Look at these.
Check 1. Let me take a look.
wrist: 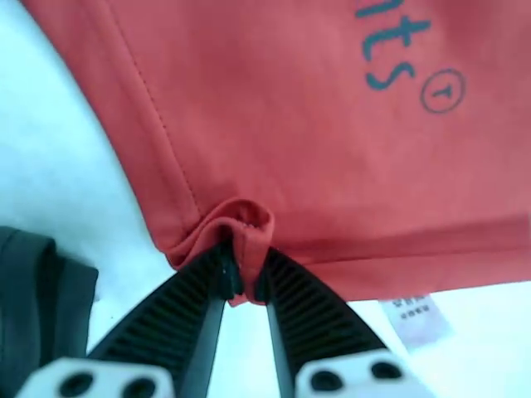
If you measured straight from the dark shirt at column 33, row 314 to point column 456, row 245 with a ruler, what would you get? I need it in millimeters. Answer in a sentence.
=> That's roughly 150 mm.
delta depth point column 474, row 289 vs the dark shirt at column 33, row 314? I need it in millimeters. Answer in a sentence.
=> Point column 474, row 289 sits 26 mm further back.
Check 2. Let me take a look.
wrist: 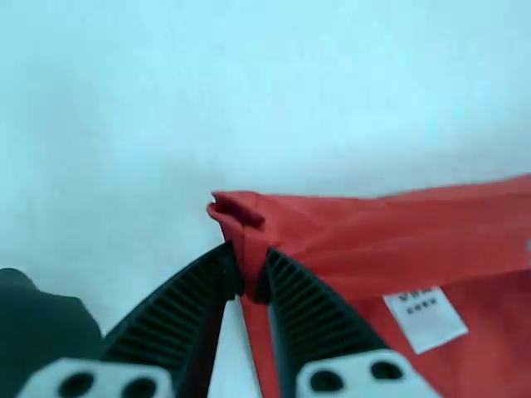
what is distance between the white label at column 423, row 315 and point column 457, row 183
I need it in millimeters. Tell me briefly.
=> Best guess: 71 mm.
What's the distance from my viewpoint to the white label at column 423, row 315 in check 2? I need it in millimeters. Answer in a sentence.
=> I'd say 188 mm.
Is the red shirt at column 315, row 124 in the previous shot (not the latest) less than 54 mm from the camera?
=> no
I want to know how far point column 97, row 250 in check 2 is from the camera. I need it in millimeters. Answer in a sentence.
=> Point column 97, row 250 in check 2 sits about 231 mm away.
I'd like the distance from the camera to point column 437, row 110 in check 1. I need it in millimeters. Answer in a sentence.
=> The camera is 125 mm from point column 437, row 110 in check 1.
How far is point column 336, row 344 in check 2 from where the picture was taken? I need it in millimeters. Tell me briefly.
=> 84 mm or so.
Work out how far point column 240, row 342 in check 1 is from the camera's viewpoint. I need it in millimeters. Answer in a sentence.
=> Its depth is about 160 mm.
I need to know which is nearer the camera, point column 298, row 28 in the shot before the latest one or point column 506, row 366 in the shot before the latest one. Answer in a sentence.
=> The closer one is point column 298, row 28 in the shot before the latest one.
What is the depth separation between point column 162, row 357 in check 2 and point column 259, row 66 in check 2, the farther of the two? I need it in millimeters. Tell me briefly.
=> Around 149 mm, I think.
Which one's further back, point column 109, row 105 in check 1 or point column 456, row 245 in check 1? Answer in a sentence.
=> Point column 456, row 245 in check 1 is deeper.
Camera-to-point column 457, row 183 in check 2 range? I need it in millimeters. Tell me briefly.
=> About 200 mm from the camera.
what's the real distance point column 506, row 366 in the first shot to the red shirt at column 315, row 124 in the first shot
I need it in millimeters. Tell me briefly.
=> 141 mm or so.
